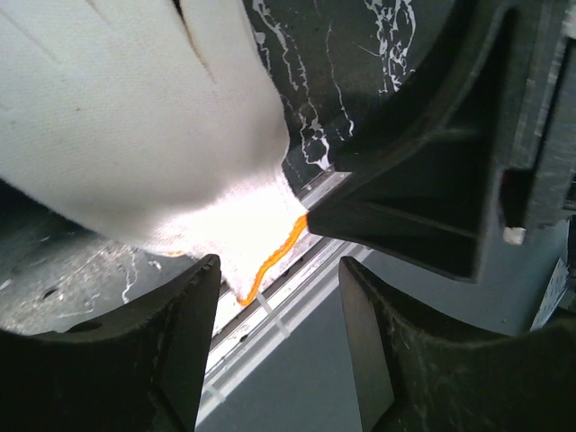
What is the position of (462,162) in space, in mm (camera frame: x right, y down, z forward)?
(65, -20, 126)

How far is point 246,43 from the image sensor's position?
0.194 metres

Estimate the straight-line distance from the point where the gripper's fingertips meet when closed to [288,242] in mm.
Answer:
86

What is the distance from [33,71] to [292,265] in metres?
0.194

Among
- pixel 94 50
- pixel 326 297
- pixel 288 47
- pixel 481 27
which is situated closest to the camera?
pixel 481 27

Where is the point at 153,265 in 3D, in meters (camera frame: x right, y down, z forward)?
(-0.075, 0.027, 0.207)

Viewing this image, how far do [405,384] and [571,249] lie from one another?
2.582ft

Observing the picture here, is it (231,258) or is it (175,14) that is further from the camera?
(231,258)

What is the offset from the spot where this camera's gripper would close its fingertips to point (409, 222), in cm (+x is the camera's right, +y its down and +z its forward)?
(5.6, -1.7, 0.2)

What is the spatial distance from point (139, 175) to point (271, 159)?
7.4cm

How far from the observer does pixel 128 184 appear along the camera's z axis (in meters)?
0.172

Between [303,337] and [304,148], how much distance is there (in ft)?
0.503

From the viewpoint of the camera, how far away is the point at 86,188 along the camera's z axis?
6.33 inches

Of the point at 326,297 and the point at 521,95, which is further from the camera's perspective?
the point at 326,297

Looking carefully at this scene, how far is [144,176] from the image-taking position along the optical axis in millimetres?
176

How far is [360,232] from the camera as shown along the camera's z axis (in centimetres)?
16.6

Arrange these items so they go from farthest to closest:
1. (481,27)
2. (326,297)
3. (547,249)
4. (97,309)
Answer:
1. (547,249)
2. (326,297)
3. (97,309)
4. (481,27)

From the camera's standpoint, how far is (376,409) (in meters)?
0.092

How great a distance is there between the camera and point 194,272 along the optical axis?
0.399ft

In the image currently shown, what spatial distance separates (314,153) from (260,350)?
6.05 inches

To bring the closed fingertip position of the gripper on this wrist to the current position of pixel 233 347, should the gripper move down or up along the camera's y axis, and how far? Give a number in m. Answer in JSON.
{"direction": "down", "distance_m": 0.074}

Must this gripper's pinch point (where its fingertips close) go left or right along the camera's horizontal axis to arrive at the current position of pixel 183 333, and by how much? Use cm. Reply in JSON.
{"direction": "left", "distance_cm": 2.6}

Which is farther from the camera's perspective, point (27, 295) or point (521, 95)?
point (27, 295)

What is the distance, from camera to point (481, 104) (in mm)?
110

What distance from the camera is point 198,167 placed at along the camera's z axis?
7.49 inches

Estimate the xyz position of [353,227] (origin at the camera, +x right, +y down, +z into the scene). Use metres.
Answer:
(0.034, 0.004, 0.165)

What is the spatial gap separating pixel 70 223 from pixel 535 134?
0.648 ft
